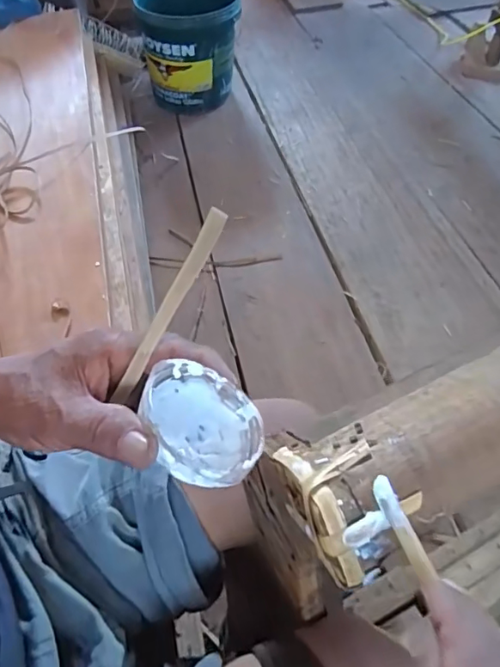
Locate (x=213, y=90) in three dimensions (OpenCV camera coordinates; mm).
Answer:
(-116, -773, 1381)

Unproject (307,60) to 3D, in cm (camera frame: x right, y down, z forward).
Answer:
(21.6, -104.1, 166.0)

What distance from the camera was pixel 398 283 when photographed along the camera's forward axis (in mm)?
1081

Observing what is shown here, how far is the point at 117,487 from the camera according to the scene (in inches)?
16.66

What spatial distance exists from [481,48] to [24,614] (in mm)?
1962

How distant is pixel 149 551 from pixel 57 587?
0.226 feet

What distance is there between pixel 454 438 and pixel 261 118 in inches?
56.49

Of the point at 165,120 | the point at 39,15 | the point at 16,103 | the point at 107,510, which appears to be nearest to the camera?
the point at 107,510

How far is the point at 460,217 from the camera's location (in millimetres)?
1214

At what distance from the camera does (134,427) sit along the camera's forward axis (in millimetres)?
248

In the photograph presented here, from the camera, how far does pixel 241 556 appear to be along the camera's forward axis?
0.669 meters

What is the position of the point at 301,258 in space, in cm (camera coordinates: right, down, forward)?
(11.3, -19.3, 113.2)

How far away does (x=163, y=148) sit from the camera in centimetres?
132.3

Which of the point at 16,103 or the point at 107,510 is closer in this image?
the point at 107,510

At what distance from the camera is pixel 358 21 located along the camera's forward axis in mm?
1759

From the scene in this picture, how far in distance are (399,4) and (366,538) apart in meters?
2.299

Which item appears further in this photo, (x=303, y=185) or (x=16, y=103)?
(x=303, y=185)

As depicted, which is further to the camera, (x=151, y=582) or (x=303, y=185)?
(x=303, y=185)

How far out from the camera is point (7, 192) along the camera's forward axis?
30.43 inches

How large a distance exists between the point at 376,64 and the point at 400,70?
9.6 centimetres

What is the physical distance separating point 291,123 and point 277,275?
23.24 inches

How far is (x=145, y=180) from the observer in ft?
4.267

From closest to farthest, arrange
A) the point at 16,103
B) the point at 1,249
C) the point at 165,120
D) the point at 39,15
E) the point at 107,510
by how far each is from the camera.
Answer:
1. the point at 107,510
2. the point at 1,249
3. the point at 16,103
4. the point at 39,15
5. the point at 165,120
